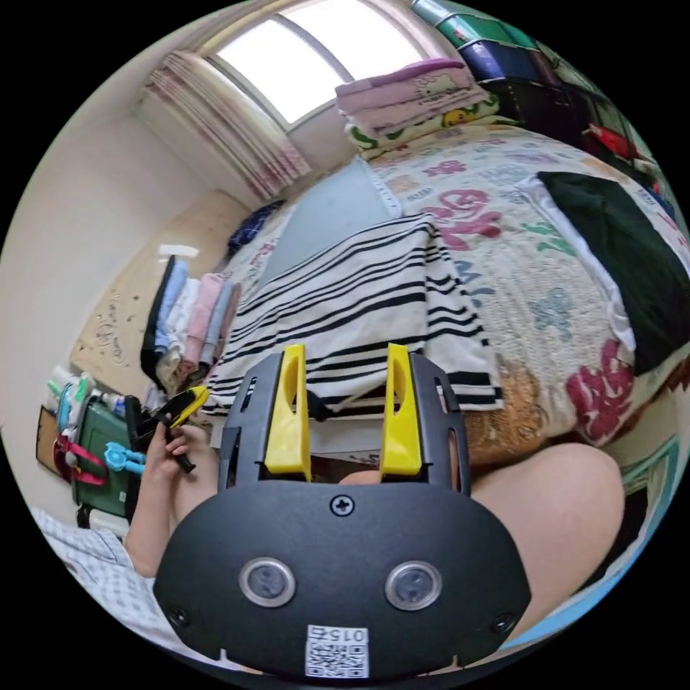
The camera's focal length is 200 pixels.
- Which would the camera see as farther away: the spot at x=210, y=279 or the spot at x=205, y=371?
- The spot at x=210, y=279 lies farther out.
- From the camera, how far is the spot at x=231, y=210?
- Looks like 243.7 centimetres.
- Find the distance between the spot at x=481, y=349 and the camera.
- It's roughly 31.4 centimetres from the lens.
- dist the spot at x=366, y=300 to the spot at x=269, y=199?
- About 325.3 centimetres, straight-line.
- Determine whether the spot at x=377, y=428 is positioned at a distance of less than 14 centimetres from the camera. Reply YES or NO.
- NO
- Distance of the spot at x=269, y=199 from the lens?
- Estimated at 248.0 centimetres.
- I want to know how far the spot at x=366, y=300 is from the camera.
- Roughly 46.7 centimetres from the viewpoint.
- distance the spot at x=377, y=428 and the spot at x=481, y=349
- Close to 23.2 centimetres.
